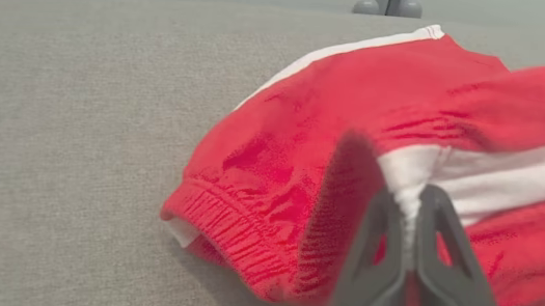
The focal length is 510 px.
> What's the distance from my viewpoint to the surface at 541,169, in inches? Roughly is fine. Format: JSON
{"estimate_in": 4}
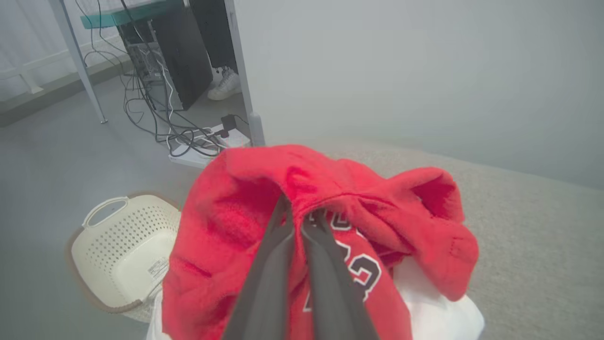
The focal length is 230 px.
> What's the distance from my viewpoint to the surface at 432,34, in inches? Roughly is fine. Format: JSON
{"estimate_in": 18}
